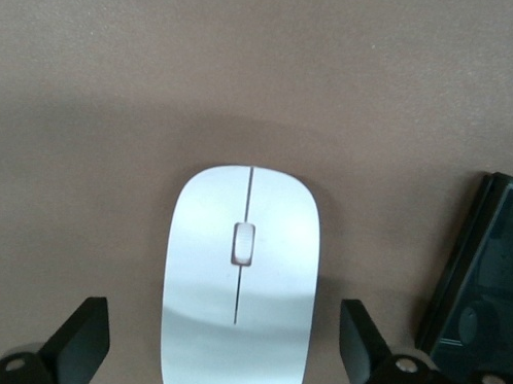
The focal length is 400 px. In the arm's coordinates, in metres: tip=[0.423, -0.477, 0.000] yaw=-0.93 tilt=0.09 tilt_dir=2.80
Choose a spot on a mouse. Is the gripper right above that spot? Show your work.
Mouse: pixel (241, 293)
Going straight down, the gripper lands at: (224, 324)
Offset right in the image ≈ 0.010 m
Offset up in the image ≈ 0.022 m
Image right, in the arm's axes = (cos(yaw), sin(yaw)) = (cos(-0.93), sin(-0.93)) = (0.598, -0.802)
Image up, in the arm's axes = (-sin(yaw), cos(yaw)) = (0.802, 0.598)
Move = offset right × image right + offset up × image up = 0.010 × (0.598, -0.802) + 0.022 × (0.802, 0.598) = (0.024, 0.005) m
New position = tip + move = (0.423, -0.477) + (0.024, 0.005) = (0.447, -0.472) m
Length of the move = √(0.024² + 0.005²) = 0.025 m
Lined up (within 0.02 m)? 0.025 ≥ 0.02, so no
